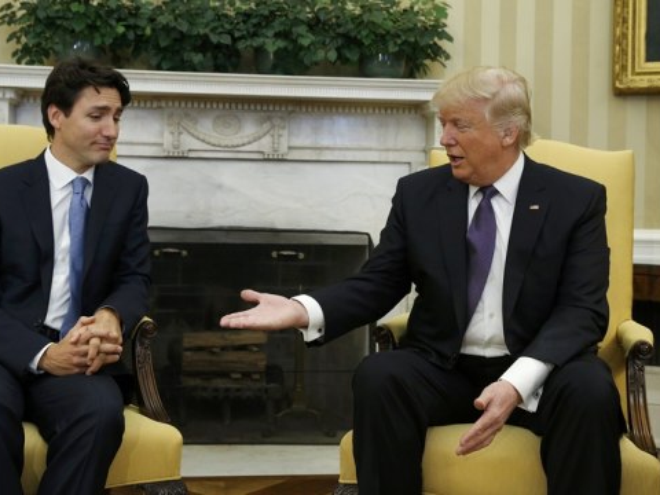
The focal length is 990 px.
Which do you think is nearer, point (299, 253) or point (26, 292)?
point (26, 292)

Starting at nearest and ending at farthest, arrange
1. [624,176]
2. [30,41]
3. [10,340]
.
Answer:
[10,340] → [624,176] → [30,41]

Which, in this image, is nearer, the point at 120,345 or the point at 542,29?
the point at 120,345

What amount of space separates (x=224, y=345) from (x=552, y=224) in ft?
6.60

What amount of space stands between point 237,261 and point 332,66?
3.11 feet

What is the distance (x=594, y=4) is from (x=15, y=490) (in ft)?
10.9

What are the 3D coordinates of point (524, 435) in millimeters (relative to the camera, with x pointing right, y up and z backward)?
(420, -406, -2155)

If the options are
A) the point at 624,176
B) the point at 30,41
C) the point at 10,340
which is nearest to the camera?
the point at 10,340

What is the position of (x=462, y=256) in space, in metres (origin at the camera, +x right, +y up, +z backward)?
(0.31, -0.02, -2.36)

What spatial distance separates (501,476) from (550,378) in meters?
0.24

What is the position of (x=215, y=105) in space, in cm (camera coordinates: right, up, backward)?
(-48, 60, -417)

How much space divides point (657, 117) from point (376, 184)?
1.23 meters

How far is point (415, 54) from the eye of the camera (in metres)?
4.19

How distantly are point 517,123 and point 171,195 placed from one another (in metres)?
2.13

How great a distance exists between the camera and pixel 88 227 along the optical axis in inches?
98.2

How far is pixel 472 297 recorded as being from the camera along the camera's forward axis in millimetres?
2341

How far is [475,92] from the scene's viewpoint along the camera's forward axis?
2377 mm

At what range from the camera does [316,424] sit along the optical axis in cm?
414

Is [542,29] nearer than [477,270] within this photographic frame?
No

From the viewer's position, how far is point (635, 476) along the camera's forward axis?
6.76ft

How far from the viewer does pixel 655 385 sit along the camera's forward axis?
13.9 feet

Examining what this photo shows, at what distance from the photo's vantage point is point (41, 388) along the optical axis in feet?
7.38

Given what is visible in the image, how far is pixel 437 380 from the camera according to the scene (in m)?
2.30
